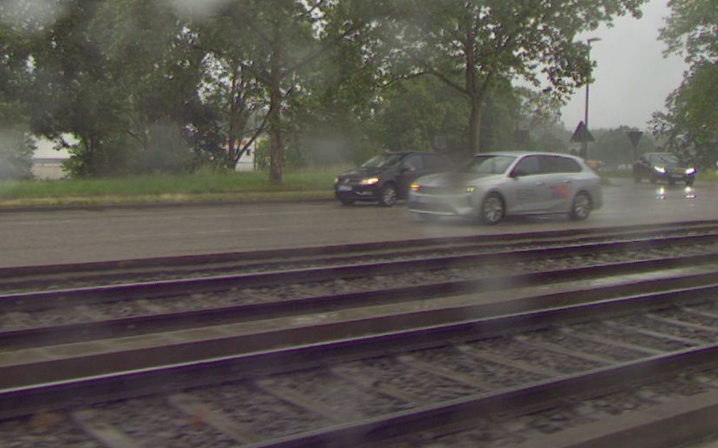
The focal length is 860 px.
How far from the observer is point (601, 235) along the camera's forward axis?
15561 mm

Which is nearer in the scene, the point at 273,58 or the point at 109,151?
the point at 273,58

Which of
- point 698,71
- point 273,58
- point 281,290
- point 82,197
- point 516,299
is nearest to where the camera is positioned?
point 516,299

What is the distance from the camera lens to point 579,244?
13987 millimetres

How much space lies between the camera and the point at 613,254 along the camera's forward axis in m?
13.9

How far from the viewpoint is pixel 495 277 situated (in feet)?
33.8

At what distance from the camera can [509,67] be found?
4283 centimetres

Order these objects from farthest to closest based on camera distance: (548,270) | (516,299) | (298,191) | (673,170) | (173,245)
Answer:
(673,170) → (298,191) → (173,245) → (548,270) → (516,299)

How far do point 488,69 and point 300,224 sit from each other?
22303 mm

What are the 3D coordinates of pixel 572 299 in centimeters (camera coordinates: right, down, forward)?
(215, 73, 961)

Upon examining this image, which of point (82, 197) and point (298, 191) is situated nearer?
point (82, 197)

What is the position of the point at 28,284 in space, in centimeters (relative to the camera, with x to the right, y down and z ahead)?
(-349, 65, 874)

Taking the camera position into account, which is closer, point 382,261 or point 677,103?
point 382,261

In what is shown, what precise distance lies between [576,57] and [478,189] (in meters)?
23.0

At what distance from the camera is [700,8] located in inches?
2247

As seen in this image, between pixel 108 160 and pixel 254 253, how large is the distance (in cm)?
3855

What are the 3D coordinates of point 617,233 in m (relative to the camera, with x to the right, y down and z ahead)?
(4.36, 0.11, 16.07)

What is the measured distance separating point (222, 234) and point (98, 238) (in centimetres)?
200

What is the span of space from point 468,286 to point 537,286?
70cm

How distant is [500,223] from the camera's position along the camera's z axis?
57.6 ft

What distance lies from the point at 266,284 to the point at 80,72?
28221 mm

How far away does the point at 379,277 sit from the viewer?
10.7 m

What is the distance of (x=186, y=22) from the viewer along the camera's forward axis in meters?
27.5
